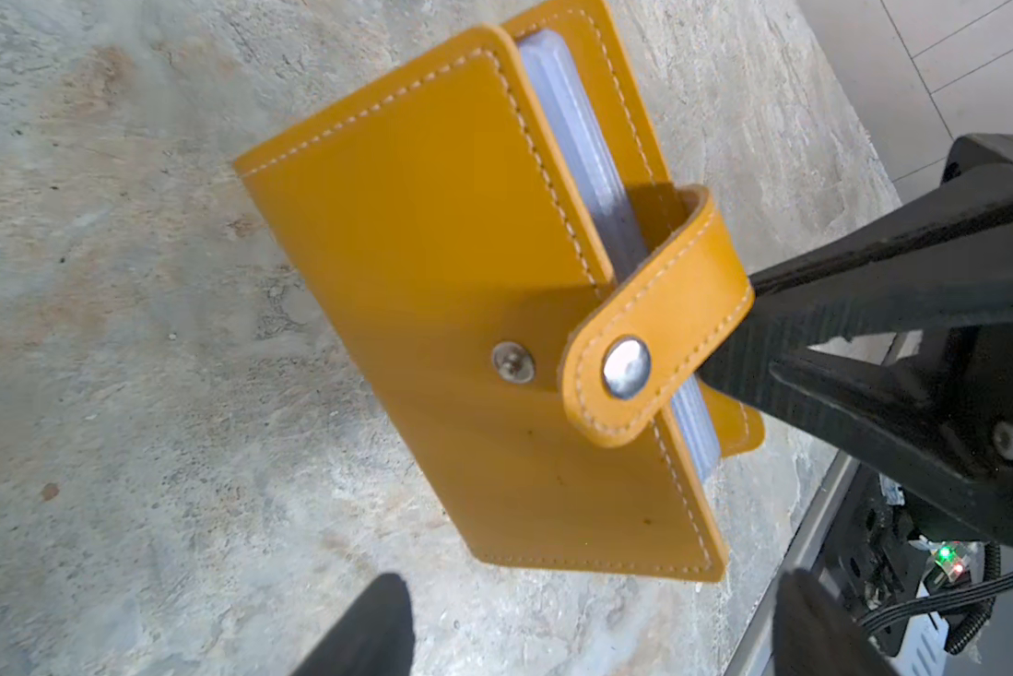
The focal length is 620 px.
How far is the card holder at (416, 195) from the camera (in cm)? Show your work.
Actual size ≈ 10.4 cm
Edge pixels: (407, 63), (697, 580)
Size in the image = sqrt((697 - 407)^2 + (580 - 63)^2) = 593 px
Depth = focal length * actual size / size in the image = 620 * 10.4 / 593 = 10.9 cm
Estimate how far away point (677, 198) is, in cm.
12.1
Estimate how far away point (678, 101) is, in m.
0.411
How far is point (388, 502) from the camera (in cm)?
21.6
